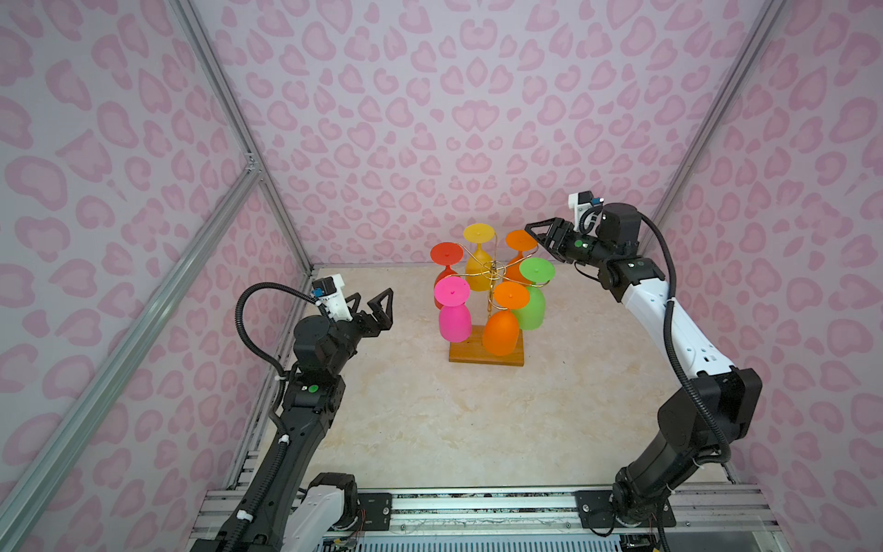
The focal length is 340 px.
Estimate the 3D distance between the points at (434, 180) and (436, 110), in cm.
19.6
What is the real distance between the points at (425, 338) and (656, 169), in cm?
83.4
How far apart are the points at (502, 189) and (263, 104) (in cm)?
66.4
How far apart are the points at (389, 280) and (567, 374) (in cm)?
65.3
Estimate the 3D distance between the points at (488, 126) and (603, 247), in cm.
47.1
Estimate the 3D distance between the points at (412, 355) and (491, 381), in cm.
23.9
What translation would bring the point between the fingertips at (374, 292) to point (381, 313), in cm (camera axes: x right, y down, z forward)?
3.2, 4.0, -8.6
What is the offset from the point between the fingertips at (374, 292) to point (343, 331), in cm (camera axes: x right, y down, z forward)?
-3.4, 7.2, -10.1
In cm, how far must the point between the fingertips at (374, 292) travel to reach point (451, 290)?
16.8
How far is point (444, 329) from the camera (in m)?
0.84
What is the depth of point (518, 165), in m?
0.98
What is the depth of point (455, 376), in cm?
95.9
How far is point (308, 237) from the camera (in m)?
1.17
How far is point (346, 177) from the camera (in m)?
1.00
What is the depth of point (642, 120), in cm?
89.5
